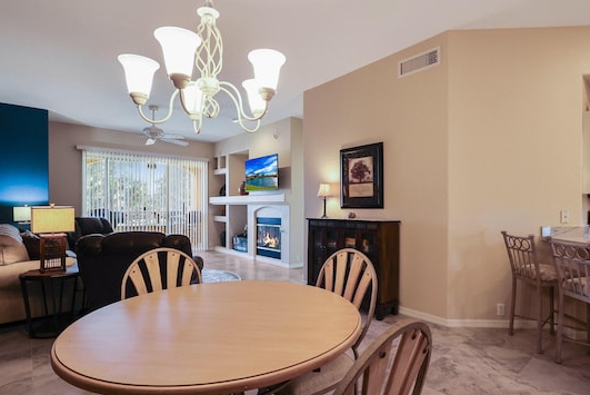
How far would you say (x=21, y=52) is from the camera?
3.71 metres

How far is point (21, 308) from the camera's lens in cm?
318

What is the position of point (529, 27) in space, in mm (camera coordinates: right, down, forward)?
(2189, -1582, 2870)

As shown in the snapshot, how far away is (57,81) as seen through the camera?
4.56 meters

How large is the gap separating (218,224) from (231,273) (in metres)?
3.37

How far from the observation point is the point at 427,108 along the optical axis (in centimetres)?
318

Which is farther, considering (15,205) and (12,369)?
(15,205)

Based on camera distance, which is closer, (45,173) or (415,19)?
(415,19)

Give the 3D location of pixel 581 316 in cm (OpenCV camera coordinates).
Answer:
(251, 104, 260)

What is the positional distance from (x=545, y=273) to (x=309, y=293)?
216 cm

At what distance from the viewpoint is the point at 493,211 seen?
2910 millimetres

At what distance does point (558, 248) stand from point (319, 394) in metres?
2.01

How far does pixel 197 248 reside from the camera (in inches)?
330

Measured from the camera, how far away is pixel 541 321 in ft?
7.69

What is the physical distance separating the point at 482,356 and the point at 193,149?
7641 mm

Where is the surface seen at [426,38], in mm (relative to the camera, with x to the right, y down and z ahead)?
(1328, -1597, 3173)

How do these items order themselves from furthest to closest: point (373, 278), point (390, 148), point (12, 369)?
point (390, 148), point (12, 369), point (373, 278)

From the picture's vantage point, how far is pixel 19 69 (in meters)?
4.17

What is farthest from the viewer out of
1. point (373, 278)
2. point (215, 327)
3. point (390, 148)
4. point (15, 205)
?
point (15, 205)

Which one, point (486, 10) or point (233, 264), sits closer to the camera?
point (486, 10)

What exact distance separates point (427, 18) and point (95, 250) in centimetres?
354

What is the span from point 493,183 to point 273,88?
7.61 ft

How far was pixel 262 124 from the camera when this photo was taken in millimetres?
6721
